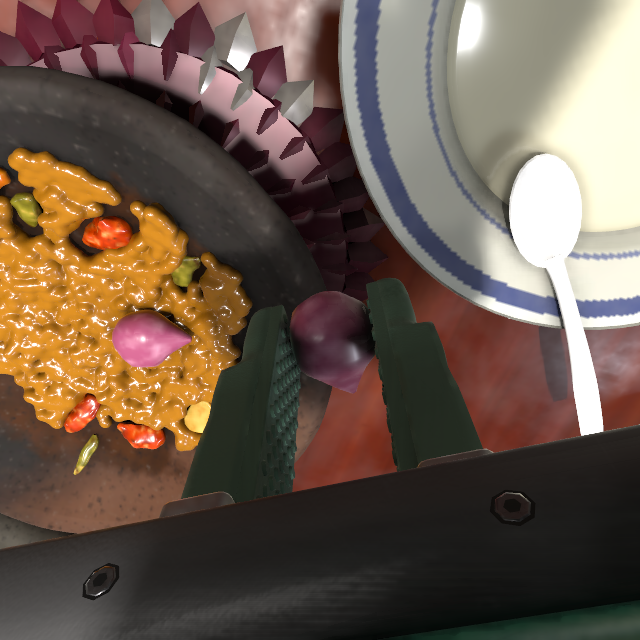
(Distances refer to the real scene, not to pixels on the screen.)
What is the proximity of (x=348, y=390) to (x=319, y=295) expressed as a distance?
1.27 inches

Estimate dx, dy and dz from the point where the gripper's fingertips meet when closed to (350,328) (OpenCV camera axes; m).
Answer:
(0.004, 0.002, -0.019)

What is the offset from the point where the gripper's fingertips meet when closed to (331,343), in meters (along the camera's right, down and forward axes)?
(-0.001, 0.006, -0.019)

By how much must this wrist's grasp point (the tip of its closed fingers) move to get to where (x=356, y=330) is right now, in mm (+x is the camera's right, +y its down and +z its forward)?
(6, 2, -19)

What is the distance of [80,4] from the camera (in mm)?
206

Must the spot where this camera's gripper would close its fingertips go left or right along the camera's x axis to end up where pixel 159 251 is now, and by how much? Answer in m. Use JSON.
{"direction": "left", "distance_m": 0.068}

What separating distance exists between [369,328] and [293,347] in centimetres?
2.2

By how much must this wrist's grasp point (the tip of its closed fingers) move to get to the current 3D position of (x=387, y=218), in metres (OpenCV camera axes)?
(0.024, -0.043, 0.056)

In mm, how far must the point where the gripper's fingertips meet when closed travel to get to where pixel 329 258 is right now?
108

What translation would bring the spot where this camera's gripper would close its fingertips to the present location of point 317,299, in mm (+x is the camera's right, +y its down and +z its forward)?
(-4, -6, -16)

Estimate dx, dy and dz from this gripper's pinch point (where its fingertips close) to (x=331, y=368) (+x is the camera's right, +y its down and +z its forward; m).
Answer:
(-0.001, 0.013, -0.015)

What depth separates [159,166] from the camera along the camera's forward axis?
0.581 feet

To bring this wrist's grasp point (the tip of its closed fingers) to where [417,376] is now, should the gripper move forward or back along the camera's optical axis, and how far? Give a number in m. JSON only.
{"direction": "back", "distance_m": 0.052}

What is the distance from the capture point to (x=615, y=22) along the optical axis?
189 mm

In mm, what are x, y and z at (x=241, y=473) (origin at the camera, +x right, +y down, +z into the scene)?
(-14, 28, 92)

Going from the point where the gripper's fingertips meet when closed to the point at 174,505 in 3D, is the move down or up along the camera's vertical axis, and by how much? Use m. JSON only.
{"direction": "down", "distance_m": 0.030}

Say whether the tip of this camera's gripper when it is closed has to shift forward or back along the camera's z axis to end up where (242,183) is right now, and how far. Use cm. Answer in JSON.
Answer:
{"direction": "forward", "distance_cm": 2.4}

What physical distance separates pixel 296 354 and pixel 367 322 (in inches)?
0.85

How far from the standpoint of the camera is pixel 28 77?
0.527ft

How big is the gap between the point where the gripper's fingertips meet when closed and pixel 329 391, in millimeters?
77
